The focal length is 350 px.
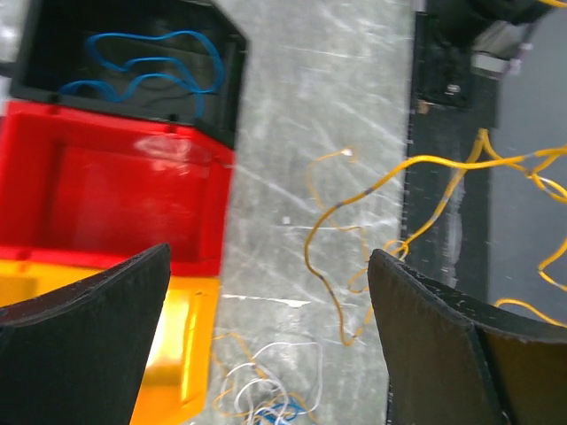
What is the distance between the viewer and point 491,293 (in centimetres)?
41.0

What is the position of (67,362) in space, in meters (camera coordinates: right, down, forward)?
(-0.049, 0.034, 0.079)

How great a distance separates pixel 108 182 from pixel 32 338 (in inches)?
11.88

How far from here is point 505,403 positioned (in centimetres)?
6.1

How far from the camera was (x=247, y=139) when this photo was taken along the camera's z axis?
374 millimetres

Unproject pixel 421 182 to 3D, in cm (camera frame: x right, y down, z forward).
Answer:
(16.5, -3.8, 41.0)

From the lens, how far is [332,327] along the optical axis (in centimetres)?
37.1

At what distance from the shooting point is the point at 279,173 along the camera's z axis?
1.238ft

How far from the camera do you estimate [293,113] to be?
0.388 metres

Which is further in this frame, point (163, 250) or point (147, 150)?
point (147, 150)

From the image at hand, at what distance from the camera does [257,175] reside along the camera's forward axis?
14.65 inches

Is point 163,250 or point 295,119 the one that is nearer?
point 163,250

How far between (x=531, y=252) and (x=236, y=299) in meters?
0.368

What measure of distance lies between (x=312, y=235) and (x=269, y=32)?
23.5 centimetres

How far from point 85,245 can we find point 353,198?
0.280 m

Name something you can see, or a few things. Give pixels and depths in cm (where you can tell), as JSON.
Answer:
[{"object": "black bin", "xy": [232, 97], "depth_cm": 33.6}, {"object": "orange-yellow cable", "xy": [330, 221]}, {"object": "blue cable", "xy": [152, 59]}]

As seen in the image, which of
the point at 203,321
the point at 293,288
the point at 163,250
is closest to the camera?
the point at 163,250

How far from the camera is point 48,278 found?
25.3 centimetres
